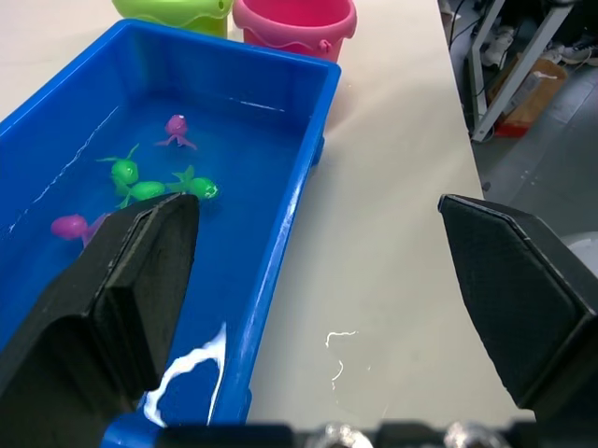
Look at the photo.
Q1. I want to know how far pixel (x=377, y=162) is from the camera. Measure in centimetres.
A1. 36 cm

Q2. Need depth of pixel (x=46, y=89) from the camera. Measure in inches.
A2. 9 in

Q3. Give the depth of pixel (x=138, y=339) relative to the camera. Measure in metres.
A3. 0.06 m

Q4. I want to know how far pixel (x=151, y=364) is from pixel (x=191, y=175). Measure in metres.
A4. 0.23 m

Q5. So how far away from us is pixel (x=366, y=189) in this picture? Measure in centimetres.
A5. 33 cm

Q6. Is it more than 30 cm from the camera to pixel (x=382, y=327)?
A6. No

